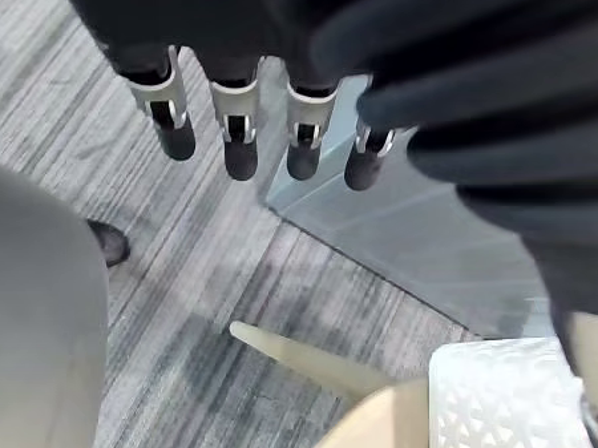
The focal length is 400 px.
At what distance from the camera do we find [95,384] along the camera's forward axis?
0.409 ft

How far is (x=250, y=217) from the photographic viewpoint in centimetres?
66.0

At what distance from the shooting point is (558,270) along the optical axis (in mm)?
74

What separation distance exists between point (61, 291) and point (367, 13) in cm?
11.4

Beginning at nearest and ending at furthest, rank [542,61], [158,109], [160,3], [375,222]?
[542,61]
[160,3]
[158,109]
[375,222]

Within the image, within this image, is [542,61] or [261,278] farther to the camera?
[261,278]

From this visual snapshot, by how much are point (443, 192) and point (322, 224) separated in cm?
25.7

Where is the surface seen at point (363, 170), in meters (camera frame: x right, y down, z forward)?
(0.026, -0.021, 0.163)

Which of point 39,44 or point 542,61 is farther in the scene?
point 39,44

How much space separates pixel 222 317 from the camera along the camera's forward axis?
2.015 ft

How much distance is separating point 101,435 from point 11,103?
0.490m

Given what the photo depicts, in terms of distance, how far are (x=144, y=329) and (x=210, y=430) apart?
0.584 feet

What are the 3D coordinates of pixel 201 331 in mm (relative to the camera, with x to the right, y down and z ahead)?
(-147, 163, 600)

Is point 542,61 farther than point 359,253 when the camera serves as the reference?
No

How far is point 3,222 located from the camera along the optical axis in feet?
0.376

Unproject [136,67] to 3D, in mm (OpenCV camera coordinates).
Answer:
(-40, -38, 101)

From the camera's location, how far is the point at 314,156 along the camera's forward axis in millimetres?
179

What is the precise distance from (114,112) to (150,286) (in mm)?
276

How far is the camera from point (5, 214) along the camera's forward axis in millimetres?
117

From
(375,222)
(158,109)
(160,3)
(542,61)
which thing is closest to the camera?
(542,61)

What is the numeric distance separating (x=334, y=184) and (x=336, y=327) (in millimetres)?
293

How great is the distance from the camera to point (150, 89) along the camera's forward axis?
0.402 ft

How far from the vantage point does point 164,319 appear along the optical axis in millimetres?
588
